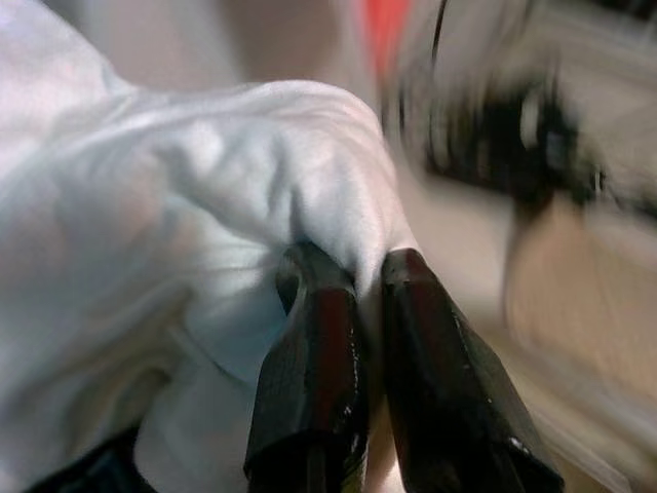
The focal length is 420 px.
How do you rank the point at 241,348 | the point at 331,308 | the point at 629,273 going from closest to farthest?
the point at 331,308
the point at 241,348
the point at 629,273

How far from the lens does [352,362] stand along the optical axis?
0.208 ft

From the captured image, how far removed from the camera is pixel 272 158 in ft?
0.31

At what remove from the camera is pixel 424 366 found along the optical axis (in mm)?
62

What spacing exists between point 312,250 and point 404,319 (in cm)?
2.8

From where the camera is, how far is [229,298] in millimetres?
98

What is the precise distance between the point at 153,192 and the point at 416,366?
7.9 cm

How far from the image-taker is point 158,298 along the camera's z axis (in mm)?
105

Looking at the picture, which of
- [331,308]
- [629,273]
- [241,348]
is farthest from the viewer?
[629,273]

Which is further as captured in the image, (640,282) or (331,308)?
(640,282)

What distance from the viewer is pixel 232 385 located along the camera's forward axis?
0.319 ft

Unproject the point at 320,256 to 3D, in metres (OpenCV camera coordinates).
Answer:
(-0.002, 0.003, 0.088)

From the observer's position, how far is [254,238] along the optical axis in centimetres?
10.0

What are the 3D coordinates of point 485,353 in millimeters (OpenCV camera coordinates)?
(24, 17, 64)

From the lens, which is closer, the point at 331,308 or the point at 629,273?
the point at 331,308

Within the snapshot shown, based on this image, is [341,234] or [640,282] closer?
[341,234]

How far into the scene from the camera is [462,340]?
0.209ft

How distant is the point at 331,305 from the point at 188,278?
0.05m

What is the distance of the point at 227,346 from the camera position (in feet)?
0.31

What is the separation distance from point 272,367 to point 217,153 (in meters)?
0.06

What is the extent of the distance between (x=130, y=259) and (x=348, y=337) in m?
0.07

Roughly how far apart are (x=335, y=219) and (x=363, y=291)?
0.02 m

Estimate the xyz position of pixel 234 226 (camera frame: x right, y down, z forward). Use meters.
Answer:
(-0.023, -0.004, 0.101)
